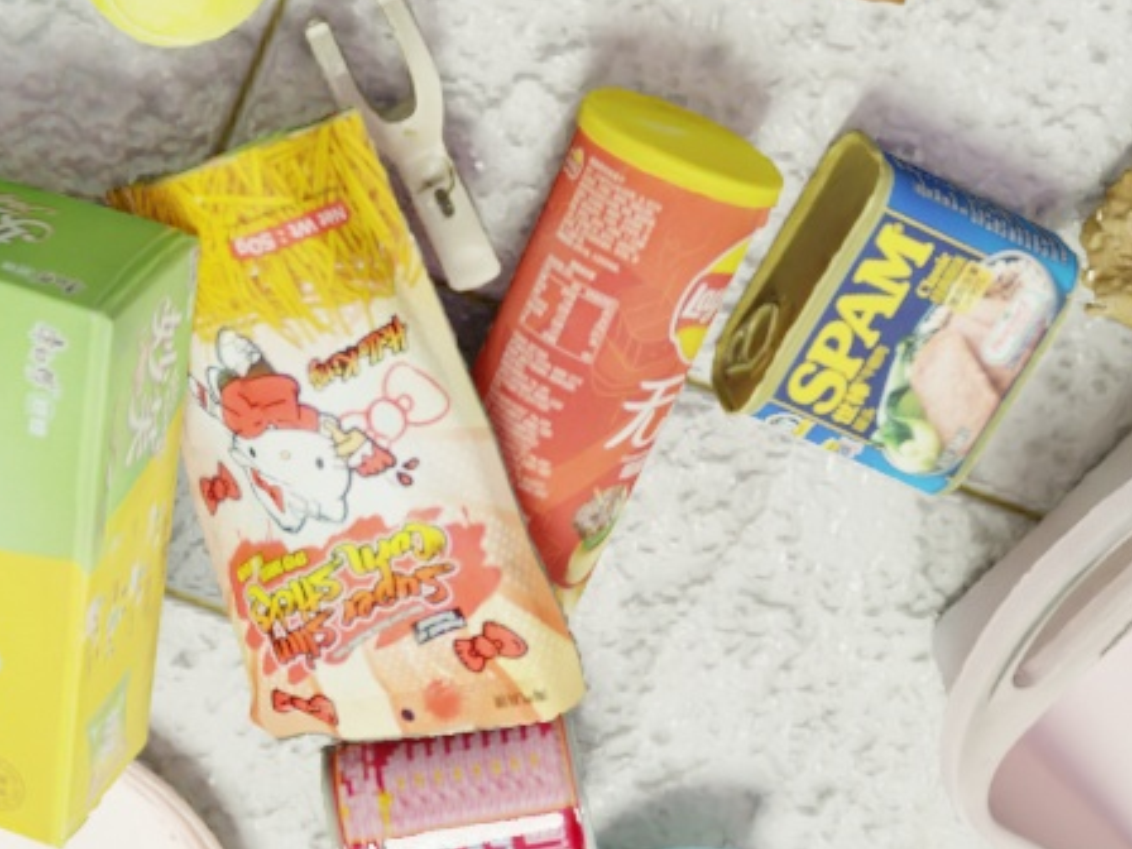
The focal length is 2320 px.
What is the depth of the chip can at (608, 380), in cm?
78.8
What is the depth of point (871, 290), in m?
0.755
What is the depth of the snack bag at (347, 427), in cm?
76.8
